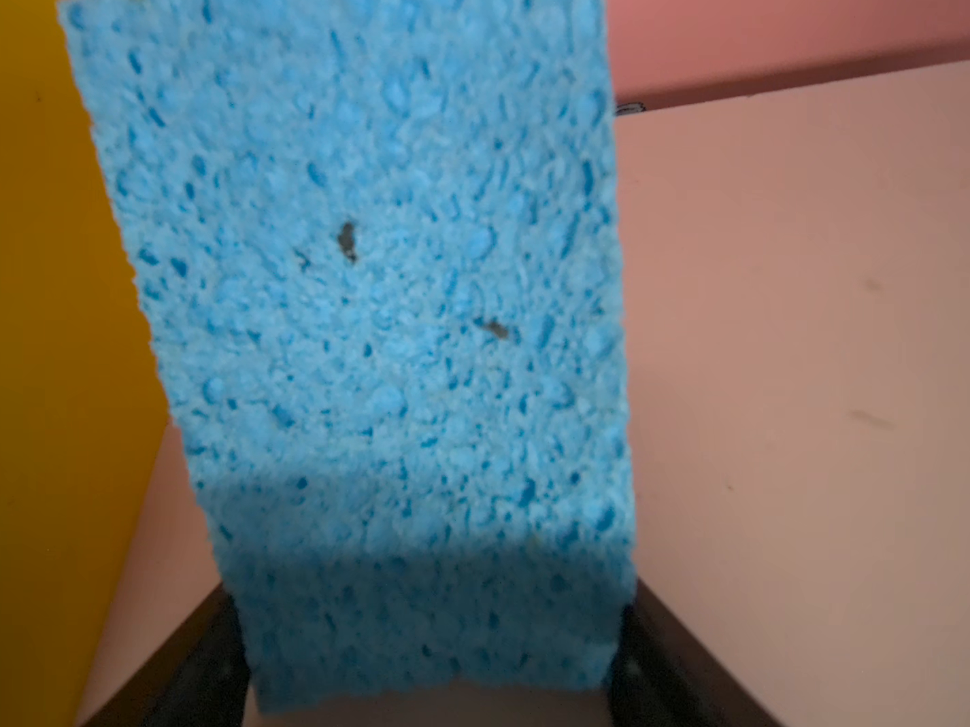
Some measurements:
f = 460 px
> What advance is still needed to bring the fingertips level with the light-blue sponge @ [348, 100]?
0.7 cm
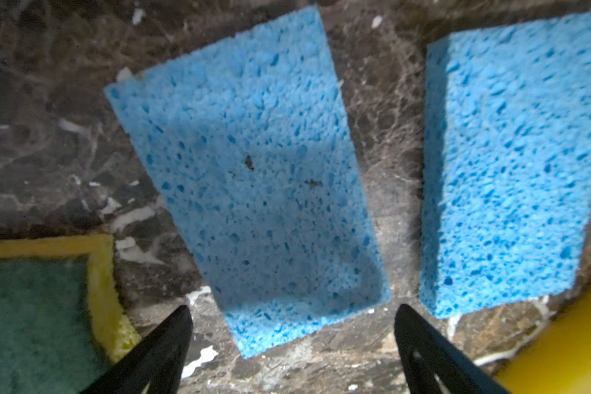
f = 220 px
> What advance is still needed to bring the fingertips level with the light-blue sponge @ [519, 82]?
3.3 cm
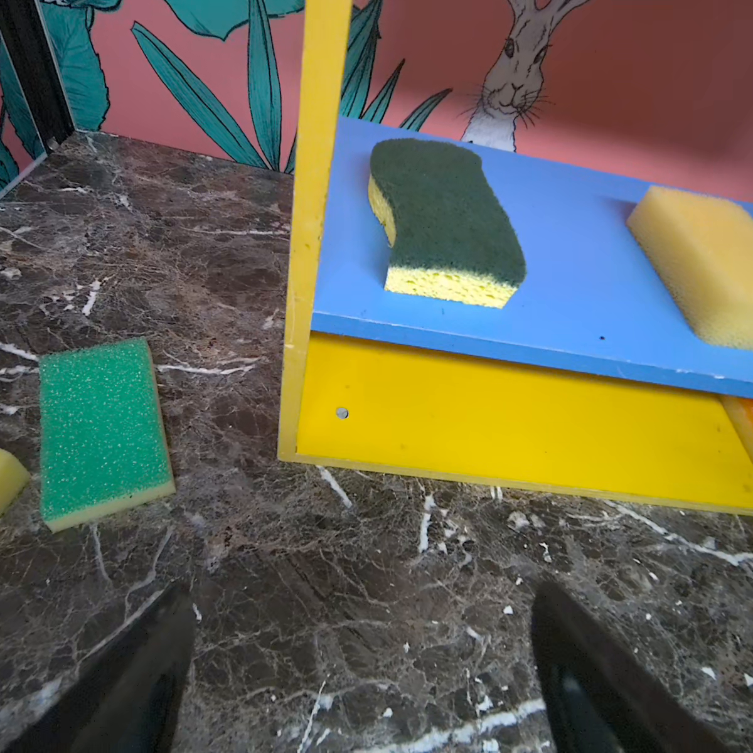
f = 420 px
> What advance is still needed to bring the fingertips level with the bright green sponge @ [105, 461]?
15.0 cm
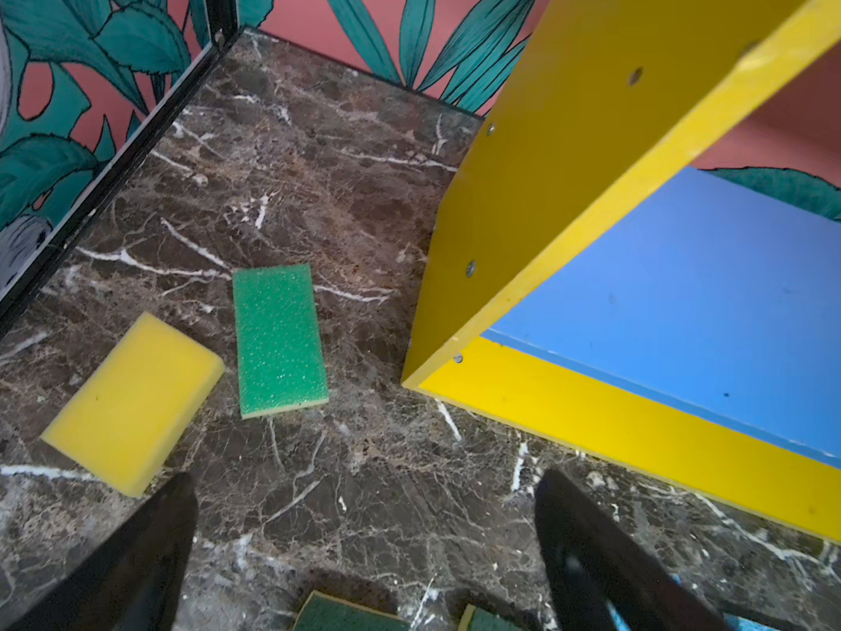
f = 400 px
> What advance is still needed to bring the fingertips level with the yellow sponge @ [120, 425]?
13.7 cm
